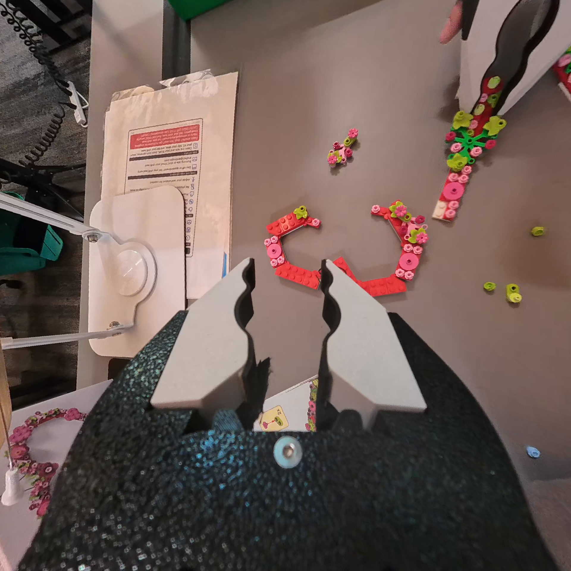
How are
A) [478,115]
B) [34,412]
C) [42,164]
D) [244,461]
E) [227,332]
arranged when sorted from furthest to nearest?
[42,164] > [34,412] > [478,115] > [227,332] > [244,461]

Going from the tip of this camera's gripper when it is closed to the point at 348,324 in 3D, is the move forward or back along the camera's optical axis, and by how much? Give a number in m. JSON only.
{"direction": "back", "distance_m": 0.065}

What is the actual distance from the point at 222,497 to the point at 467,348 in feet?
0.807

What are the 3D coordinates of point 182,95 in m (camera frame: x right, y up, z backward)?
(-0.137, 0.252, -0.319)

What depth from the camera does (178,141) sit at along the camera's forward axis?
31.8 centimetres

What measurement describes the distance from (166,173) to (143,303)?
17.8 cm

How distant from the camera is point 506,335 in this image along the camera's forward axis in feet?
0.680

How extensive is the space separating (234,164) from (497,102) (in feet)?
0.857

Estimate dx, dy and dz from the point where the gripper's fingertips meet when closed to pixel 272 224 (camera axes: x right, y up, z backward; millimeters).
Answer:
(-15, 53, -113)

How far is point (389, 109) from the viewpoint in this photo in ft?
0.801

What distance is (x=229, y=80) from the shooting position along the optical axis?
11.73 inches

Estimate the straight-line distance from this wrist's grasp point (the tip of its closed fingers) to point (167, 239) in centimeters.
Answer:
22.8

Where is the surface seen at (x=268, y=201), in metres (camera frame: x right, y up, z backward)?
(-0.020, 0.098, -0.280)

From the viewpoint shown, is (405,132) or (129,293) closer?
(405,132)

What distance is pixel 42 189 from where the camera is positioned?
1386mm

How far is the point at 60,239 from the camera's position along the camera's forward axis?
4.987ft

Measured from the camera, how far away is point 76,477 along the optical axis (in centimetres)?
4.9

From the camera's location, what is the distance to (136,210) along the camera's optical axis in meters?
0.331

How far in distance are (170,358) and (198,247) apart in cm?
25.2

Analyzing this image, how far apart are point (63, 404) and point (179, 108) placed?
15.37 inches

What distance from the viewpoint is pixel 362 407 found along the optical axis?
6.4 centimetres

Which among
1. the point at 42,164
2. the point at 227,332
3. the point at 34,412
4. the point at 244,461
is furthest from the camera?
the point at 42,164

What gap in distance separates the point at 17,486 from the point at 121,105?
450 millimetres

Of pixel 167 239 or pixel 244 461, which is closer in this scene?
pixel 244 461

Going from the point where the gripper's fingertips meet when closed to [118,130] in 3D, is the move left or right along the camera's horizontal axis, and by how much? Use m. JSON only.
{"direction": "left", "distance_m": 0.245}

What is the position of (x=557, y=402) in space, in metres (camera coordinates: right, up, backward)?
(0.222, -0.095, -0.195)

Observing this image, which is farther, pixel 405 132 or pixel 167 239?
pixel 167 239
